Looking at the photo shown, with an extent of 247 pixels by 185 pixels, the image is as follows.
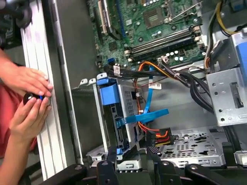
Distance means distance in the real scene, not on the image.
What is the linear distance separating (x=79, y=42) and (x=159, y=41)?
6.77 inches

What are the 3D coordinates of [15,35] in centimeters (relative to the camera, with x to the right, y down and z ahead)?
(-121.6, -66.9, 170.8)

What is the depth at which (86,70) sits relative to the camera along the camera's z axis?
332 millimetres

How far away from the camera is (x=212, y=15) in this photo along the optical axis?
294 millimetres

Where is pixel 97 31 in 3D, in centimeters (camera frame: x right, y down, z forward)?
(-6.5, -16.4, 39.6)

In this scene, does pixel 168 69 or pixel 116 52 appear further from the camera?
pixel 116 52

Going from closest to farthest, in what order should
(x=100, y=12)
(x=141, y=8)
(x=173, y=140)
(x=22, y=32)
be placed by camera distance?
(x=173, y=140), (x=141, y=8), (x=100, y=12), (x=22, y=32)

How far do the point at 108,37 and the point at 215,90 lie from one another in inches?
11.66

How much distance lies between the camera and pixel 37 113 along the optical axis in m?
0.453

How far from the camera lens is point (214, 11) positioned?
30.9 cm

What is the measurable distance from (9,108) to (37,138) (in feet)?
0.784

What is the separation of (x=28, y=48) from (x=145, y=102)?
1.519 ft

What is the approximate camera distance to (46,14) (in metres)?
0.257

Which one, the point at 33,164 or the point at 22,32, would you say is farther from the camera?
the point at 33,164

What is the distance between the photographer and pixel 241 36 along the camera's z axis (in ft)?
0.540

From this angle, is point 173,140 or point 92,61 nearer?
point 173,140

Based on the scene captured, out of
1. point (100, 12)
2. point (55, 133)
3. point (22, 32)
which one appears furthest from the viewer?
point (22, 32)

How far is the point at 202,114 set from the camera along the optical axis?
323mm

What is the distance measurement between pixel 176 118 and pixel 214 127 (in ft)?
0.250

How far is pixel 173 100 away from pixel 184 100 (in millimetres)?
25

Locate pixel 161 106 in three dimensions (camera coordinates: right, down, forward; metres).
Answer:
(0.090, 0.028, 0.356)

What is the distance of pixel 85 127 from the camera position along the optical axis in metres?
0.290

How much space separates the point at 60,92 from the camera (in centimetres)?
24.3
